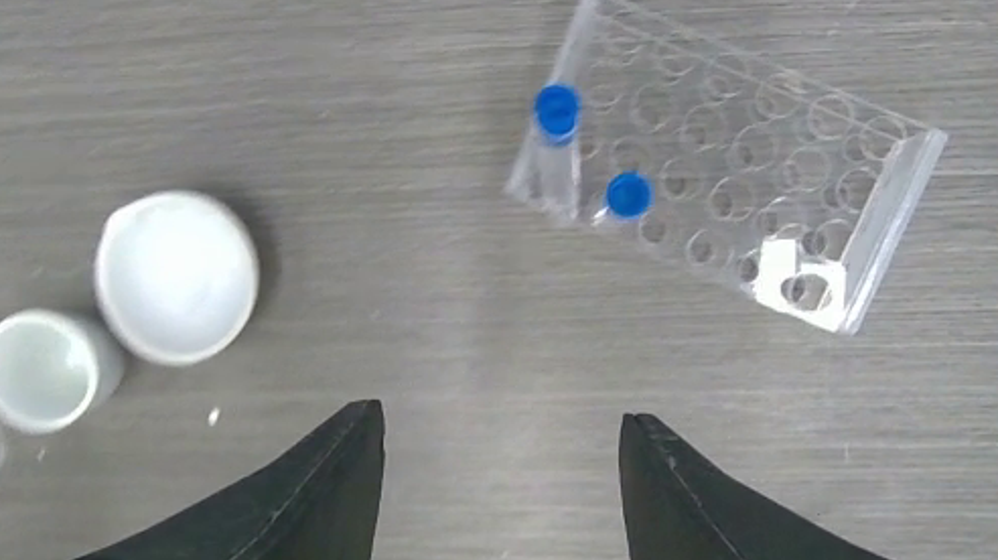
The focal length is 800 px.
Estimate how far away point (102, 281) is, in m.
0.30
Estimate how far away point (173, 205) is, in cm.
30.2
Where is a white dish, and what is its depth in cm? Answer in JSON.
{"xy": [177, 274], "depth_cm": 31.3}
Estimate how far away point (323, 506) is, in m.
0.10
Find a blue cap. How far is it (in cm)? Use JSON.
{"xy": [556, 102], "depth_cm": 22.7}
